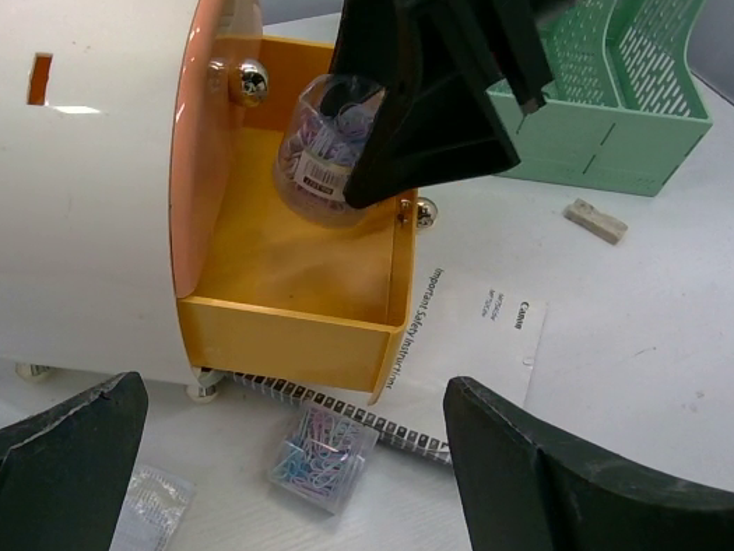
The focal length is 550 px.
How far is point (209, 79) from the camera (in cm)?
23.8
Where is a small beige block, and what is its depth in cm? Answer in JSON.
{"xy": [596, 217], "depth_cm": 51.5}
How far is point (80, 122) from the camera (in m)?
0.21
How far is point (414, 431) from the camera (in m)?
0.38
